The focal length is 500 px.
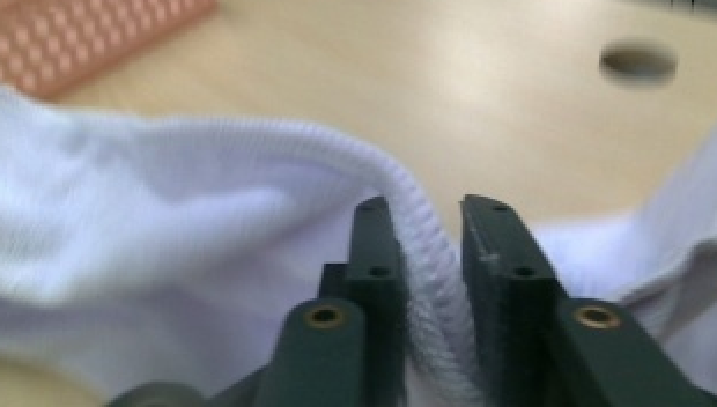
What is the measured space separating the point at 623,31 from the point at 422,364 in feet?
1.196

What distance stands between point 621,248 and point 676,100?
0.141m

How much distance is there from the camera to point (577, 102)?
31.6 centimetres

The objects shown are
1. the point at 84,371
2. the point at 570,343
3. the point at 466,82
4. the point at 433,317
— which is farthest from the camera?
the point at 466,82

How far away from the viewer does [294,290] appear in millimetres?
191

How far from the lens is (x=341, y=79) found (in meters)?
0.377

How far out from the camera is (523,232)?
0.285 feet

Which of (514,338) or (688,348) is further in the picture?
(688,348)

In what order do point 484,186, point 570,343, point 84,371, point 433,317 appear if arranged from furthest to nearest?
point 484,186 > point 84,371 > point 433,317 > point 570,343

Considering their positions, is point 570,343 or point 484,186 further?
point 484,186

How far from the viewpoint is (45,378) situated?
0.800 ft

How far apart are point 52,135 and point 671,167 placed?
11.60 inches

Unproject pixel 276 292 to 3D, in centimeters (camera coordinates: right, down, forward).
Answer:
(-3.1, 3.4, 19.3)

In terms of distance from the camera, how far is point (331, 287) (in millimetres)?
85

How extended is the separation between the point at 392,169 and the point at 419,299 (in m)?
0.033

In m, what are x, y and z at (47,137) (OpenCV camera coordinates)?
(-0.112, -0.024, 0.187)

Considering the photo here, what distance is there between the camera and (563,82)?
1.092 ft

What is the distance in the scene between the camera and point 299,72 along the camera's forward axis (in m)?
0.393

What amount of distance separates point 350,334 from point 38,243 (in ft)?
0.515

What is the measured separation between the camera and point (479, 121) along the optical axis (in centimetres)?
31.9

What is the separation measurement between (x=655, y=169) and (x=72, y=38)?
43.5 cm

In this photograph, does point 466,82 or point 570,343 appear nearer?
point 570,343

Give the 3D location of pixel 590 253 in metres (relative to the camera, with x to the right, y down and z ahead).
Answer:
(0.106, 0.023, 0.223)
